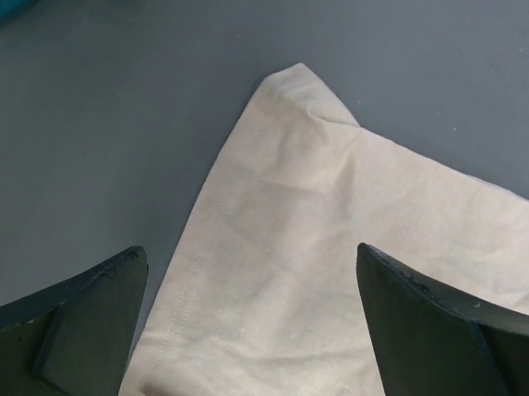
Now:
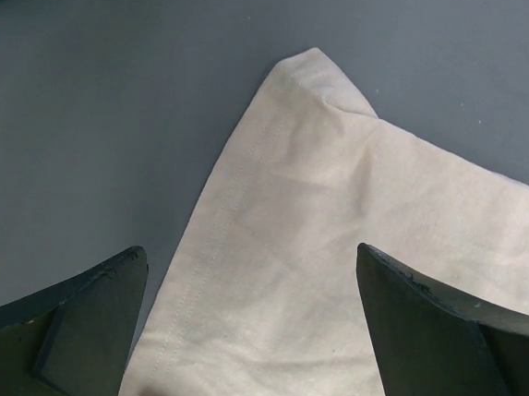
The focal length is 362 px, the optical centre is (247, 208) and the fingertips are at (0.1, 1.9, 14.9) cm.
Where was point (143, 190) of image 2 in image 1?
[142, 196]
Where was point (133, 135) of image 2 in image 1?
[132, 145]
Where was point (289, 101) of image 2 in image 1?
[277, 113]
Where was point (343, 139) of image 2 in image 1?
[328, 147]
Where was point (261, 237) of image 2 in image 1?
[254, 239]
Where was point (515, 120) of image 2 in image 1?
[486, 127]
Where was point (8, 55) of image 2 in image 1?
[16, 74]
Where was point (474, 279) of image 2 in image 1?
[453, 275]
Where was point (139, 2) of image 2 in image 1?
[139, 24]
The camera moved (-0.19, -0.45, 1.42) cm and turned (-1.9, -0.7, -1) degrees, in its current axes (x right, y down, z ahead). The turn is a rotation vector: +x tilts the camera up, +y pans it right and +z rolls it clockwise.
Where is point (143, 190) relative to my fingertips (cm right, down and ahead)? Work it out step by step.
Same point in image 1: (142, 196)
Lens distortion: small
Without the rotation = (142, 196) rotated by (1.9, 0.7, 1) degrees = (147, 182)
Parallax in y = 182 - 190 = -8 px, too small to triangulate
Depth: about 19.7 cm
Right of the camera = (x - centre x) * depth / focal length = (143 - 247) * 19.7 / 362 = -5.7 cm
Down from the camera = (y - centre y) * depth / focal length = (190 - 208) * 19.7 / 362 = -1.0 cm
Offset = (right, down, depth) - fingertips = (-5.7, -1.0, 19.7) - (0.1, 1.9, 14.9) = (-5.8, -2.9, 4.8) cm
Would the fingertips close on that exact spot? no
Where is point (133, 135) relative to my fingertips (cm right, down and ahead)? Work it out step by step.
Same point in image 1: (132, 145)
Lens distortion: small
Without the rotation = (132, 145) rotated by (1.9, 0.7, 1) degrees = (137, 131)
Parallax in x = 137 - 133 = 4 px, too small to triangulate
Depth: about 19.6 cm
Right of the camera = (x - centre x) * depth / focal length = (133 - 247) * 19.6 / 362 = -6.2 cm
Down from the camera = (y - centre y) * depth / focal length = (135 - 208) * 19.6 / 362 = -4.0 cm
Offset = (right, down, depth) - fingertips = (-6.2, -4.0, 19.6) - (0.1, 1.9, 14.9) = (-6.3, -5.9, 4.7) cm
Would the fingertips close on that exact spot? no
